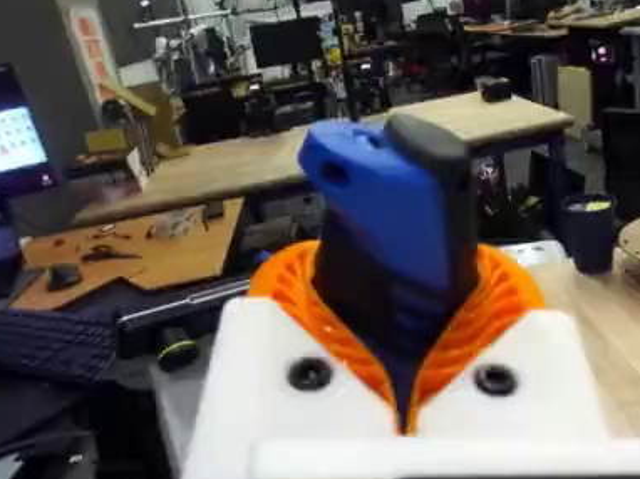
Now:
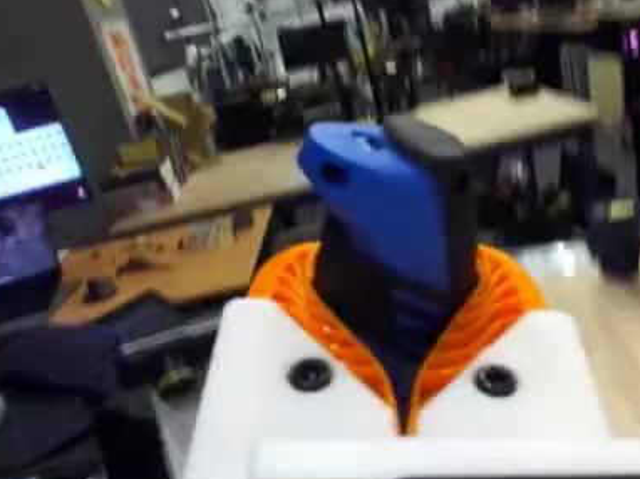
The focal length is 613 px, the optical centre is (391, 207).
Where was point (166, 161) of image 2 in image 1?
[134, 151]
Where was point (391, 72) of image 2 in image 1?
[364, 73]
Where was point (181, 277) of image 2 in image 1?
[150, 265]
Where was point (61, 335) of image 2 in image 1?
[25, 321]
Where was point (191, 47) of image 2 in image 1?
[161, 39]
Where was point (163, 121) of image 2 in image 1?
[131, 110]
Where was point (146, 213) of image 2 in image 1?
[113, 202]
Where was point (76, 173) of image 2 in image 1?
[41, 159]
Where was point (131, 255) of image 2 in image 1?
[97, 243]
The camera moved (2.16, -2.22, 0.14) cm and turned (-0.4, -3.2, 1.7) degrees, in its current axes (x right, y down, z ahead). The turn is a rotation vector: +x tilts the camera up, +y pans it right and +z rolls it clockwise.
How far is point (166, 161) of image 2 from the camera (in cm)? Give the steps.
Match in image 1: (134, 151)
Lens distortion: small
Without the rotation = (134, 151) rotated by (0.4, 3.2, -1.7) degrees = (172, 155)
Parallax in x = 172 − 166 = 6 px, too small to triangulate
Estimated depth ≈ 261.9 cm
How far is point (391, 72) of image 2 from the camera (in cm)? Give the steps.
Match in image 1: (364, 73)
Lens distortion: small
Without the rotation = (364, 73) rotated by (0.4, 3.2, -1.7) degrees = (394, 69)
Parallax in x = 394 − 391 = 3 px, too small to triangulate
Estimated depth ≈ 473.7 cm
